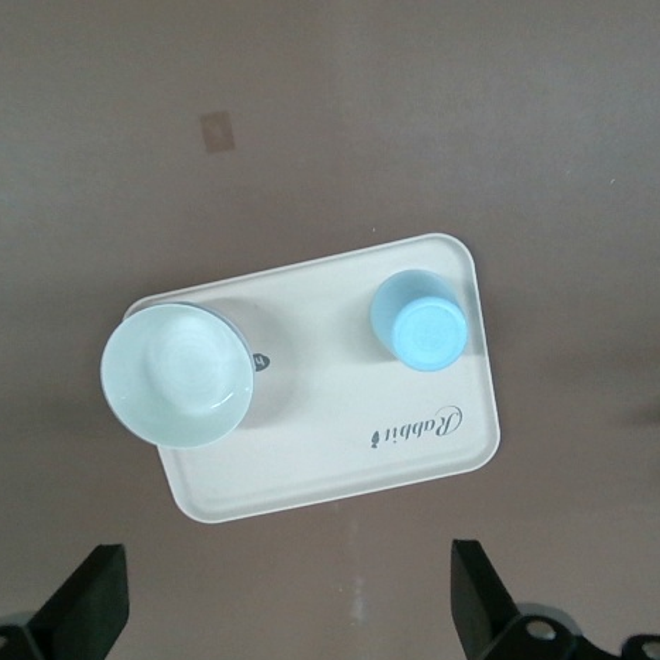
Question: Based on the image, is the white bowl-like cup seen at column 175, row 370 more than 20 centimetres across? Format: JSON
Answer: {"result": false}

Question: Which way, left or right, should the tray seen at column 342, row 423 be dragged across the image to reach the white bowl-like cup seen at column 175, row 370? Format: JSON
Answer: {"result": "left"}

Question: Imagine someone sliding the white bowl-like cup seen at column 175, row 370 over to the light blue cup seen at column 417, row 318. Right or left, in the image? Format: JSON
Answer: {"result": "right"}

Question: In the image, to move the light blue cup seen at column 417, row 318 to the tray seen at column 342, row 423, is the direction down or up? Format: JSON
Answer: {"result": "down"}

